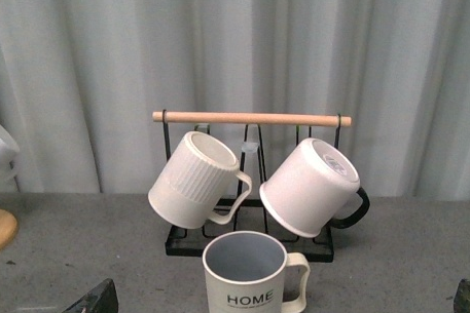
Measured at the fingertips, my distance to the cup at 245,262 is 362 millimetres.
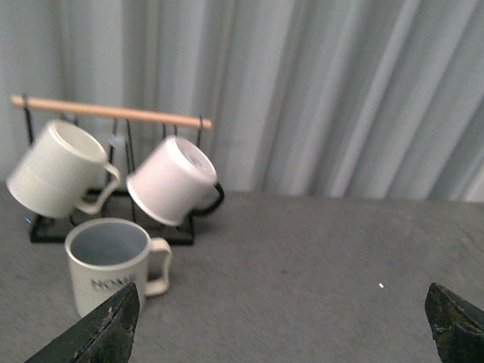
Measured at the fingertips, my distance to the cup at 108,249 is 360 millimetres.
